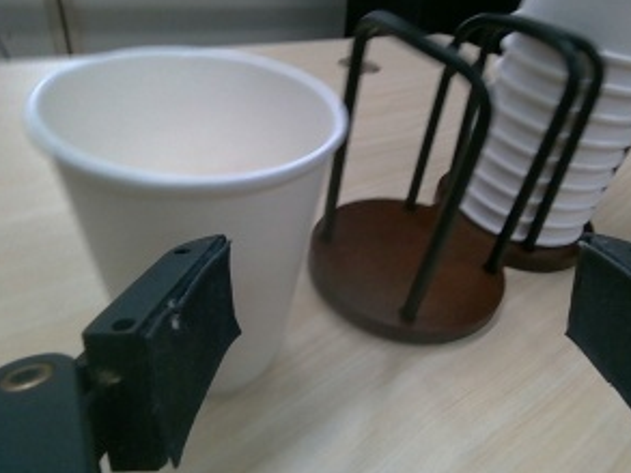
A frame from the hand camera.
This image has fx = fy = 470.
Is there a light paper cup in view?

yes

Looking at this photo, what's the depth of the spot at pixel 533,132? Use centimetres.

The spot at pixel 533,132 sits about 23.3 cm away.

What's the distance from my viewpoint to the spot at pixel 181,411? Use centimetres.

It's 7.4 cm away.

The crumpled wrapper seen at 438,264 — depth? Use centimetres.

This photo doesn't show any crumpled wrapper.

